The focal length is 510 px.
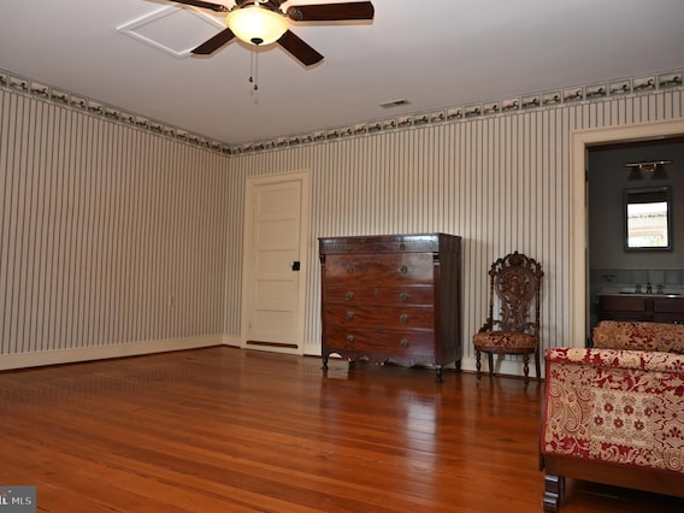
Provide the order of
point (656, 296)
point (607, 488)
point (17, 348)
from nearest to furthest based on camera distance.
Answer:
point (607, 488), point (17, 348), point (656, 296)

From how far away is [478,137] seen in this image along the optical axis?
16.7 ft

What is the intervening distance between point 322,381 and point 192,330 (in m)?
2.60

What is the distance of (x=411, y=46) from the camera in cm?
390

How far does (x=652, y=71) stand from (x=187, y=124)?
15.7ft

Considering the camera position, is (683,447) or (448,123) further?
(448,123)

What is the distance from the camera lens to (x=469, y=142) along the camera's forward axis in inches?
202

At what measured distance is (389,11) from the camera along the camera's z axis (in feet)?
11.2

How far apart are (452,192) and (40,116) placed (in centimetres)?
409

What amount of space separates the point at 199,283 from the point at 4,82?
2978mm

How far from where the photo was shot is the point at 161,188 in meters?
5.99

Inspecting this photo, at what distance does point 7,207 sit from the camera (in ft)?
14.9

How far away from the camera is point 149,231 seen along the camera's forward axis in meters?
5.82

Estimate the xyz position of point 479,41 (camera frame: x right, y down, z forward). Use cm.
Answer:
(104, -162, 381)

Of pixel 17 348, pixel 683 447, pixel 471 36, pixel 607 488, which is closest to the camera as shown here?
pixel 683 447

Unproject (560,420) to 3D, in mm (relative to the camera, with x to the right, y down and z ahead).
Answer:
(831, 625, 1927)

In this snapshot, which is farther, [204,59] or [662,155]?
[662,155]

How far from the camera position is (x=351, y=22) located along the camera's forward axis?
11.6 feet

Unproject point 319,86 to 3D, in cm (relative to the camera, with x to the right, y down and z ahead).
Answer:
(-21, -160, 474)

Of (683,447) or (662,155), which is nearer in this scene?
(683,447)

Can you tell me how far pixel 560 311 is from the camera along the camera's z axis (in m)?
4.58

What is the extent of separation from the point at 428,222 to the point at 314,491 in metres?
3.72

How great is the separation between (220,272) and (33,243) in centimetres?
246
